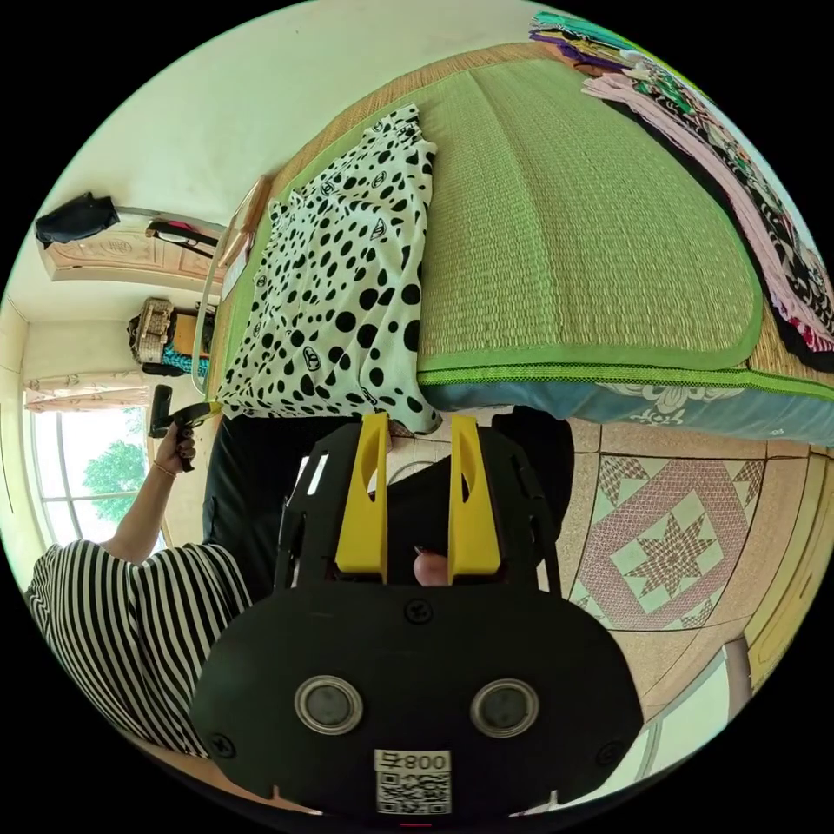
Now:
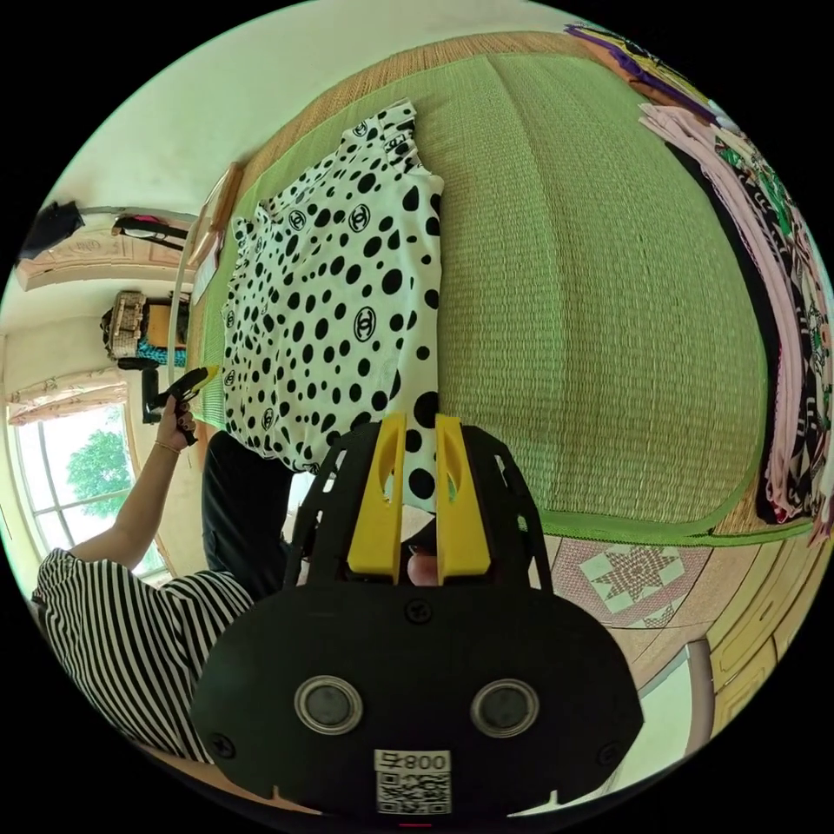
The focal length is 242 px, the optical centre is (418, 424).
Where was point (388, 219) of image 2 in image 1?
[398, 173]
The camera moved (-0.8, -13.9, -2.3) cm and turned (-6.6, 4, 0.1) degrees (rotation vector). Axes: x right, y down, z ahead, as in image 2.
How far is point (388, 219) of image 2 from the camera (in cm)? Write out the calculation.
Match in image 1: (398, 173)
Lens distortion: too large to triangulate
Depth by eye: about 19.6 cm
